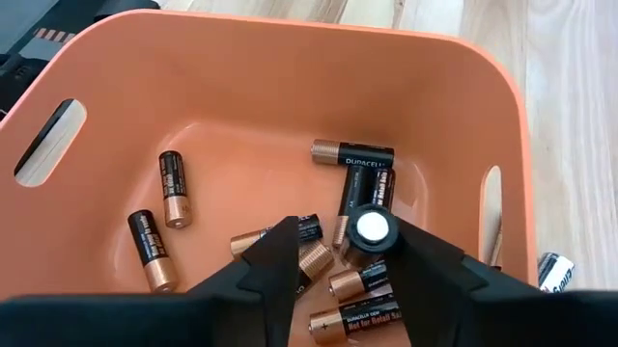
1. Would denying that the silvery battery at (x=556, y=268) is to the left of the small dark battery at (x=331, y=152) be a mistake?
no
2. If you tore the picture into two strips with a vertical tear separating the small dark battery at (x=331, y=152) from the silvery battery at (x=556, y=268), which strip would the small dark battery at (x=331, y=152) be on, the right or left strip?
left
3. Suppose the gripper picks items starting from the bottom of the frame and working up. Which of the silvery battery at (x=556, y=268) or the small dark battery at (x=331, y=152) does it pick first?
the silvery battery
